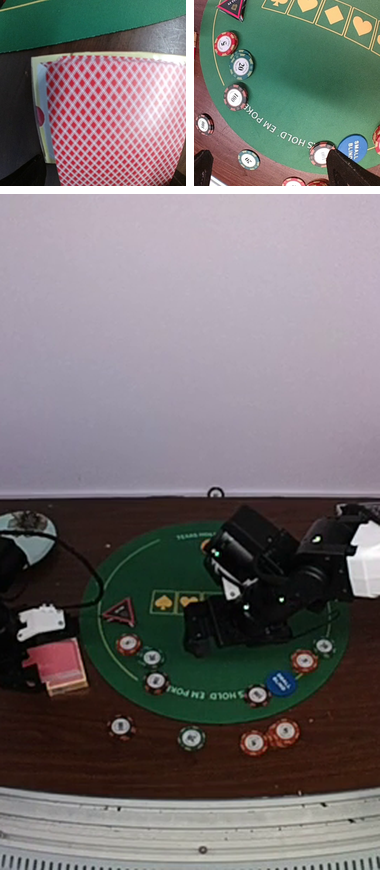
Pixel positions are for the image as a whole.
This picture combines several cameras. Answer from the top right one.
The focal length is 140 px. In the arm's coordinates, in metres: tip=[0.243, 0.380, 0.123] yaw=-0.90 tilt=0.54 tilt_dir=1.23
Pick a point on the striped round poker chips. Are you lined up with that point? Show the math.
Striped round poker chips: pixel (235, 97)
Going straight down, the gripper lands at: (292, 125)
Offset right in the picture ≈ -0.082 m
Offset up in the picture ≈ 0.042 m
Picture right, in the arm's axes = (cos(yaw), sin(yaw)) = (cos(-0.90), sin(-0.90)) = (0.622, -0.783)
Picture up, in the arm's axes = (-sin(yaw), cos(yaw)) = (0.783, 0.622)
Move = offset right * picture right + offset up * picture up = -0.082 * (0.622, -0.783) + 0.042 * (0.783, 0.622) = (-0.018, 0.090) m
New position = tip + move = (0.243, 0.380) + (-0.018, 0.090) = (0.225, 0.470) m
Distance to move = sqrt((-0.018)^2 + 0.090^2) = 0.092 m
Lined up (within 0.02 m)? 0.092 >= 0.02, so no
